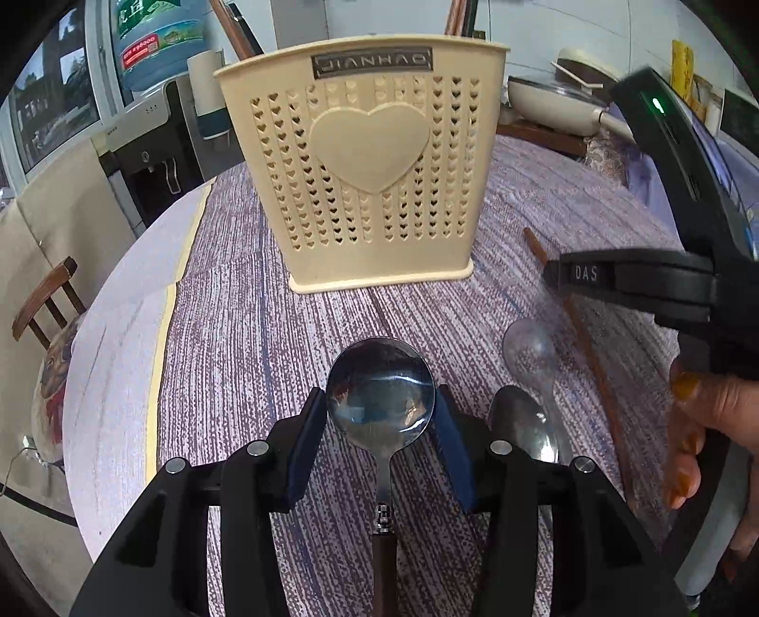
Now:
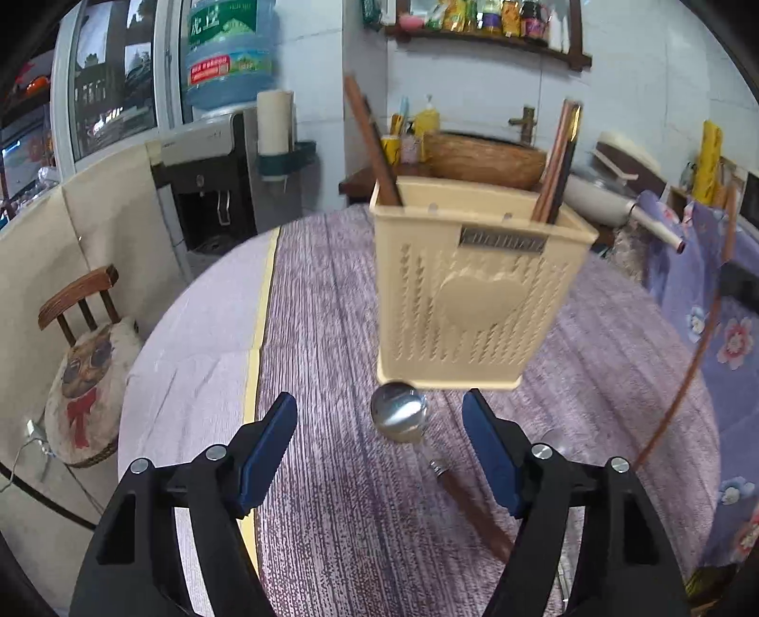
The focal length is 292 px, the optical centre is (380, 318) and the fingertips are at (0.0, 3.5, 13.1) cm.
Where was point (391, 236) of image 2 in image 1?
[236, 93]
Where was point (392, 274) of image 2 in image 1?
[251, 139]
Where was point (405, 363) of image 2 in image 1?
[311, 256]
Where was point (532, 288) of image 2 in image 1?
[436, 118]
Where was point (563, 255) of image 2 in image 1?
[464, 68]
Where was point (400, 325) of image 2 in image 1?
[282, 203]
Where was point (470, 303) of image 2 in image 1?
[357, 151]
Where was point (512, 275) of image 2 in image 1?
[400, 103]
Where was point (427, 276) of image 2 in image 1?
[289, 129]
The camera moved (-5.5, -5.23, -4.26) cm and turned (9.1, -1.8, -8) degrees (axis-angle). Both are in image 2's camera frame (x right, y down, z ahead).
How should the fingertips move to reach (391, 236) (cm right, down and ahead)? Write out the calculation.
Match in image 1: (236, 93)
Lens distortion: too large to triangulate
Estimated depth ≈ 15.2 cm
Right of the camera = (x - centre x) × depth / focal length = (391 - 380) × 15.2 / 292 = 0.6 cm
Down from the camera = (y - centre y) × depth / focal length = (236 - 318) × 15.2 / 292 = -4.3 cm
From the fingertips = (right, down, depth) - fingertips = (0.6, -4.3, 15.2) - (0.0, 3.5, 13.1) = (0.6, -7.8, 2.1) cm
Is that point where the fingertips would close? no
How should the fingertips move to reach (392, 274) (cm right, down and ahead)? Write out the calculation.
Match in image 1: (251, 139)
Lens distortion: too large to triangulate
Estimated depth ≈ 16.9 cm
Right of the camera = (x - centre x) × depth / focal length = (392 - 380) × 16.9 / 292 = 0.7 cm
Down from the camera = (y - centre y) × depth / focal length = (274 - 318) × 16.9 / 292 = -2.5 cm
From the fingertips = (right, down, depth) - fingertips = (0.7, -2.5, 16.9) - (0.0, 3.5, 13.1) = (0.7, -6.0, 3.8) cm
Is that point where the fingertips would close? no
